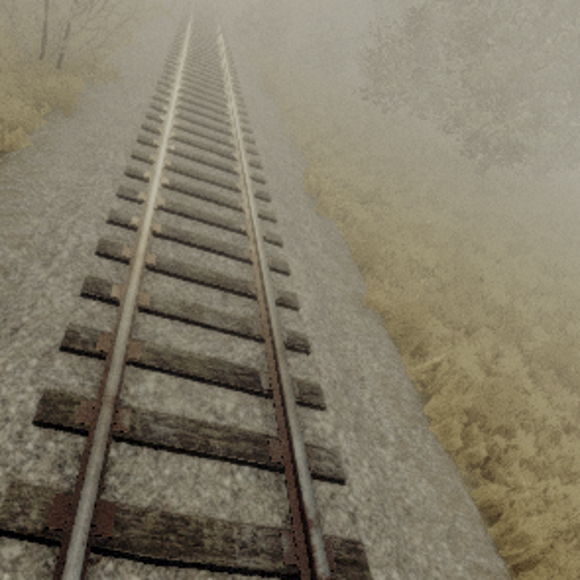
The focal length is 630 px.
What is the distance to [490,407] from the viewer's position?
755cm

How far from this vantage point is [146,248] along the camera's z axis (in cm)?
729

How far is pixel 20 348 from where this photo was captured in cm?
532

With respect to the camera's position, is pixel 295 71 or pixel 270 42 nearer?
pixel 295 71

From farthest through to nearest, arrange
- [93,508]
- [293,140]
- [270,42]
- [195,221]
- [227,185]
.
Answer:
[270,42] > [293,140] > [227,185] > [195,221] > [93,508]

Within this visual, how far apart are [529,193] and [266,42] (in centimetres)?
2016

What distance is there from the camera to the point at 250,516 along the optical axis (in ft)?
14.9

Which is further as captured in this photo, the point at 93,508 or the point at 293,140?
the point at 293,140

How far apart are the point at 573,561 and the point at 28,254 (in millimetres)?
6385

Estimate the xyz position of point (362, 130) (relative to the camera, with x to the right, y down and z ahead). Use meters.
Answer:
(2.86, -6.18, 24.71)

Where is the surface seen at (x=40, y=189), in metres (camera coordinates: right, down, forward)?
(-3.35, -1.34, 8.58)

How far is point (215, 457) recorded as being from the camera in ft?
16.1

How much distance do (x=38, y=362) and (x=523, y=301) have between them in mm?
10122

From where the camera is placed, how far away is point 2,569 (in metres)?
3.52

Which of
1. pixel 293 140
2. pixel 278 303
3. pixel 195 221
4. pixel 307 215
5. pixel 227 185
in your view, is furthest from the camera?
pixel 293 140

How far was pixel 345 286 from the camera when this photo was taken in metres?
9.57

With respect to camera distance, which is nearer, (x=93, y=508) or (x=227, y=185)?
(x=93, y=508)

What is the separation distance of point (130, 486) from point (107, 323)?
6.84 feet

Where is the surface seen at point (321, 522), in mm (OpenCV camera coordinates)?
(243, 1775, 4739)

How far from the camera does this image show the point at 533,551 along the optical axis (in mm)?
5743

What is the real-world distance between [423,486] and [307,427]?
1250mm

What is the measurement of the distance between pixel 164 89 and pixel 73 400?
1285 cm

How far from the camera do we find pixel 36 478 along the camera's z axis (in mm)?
4155
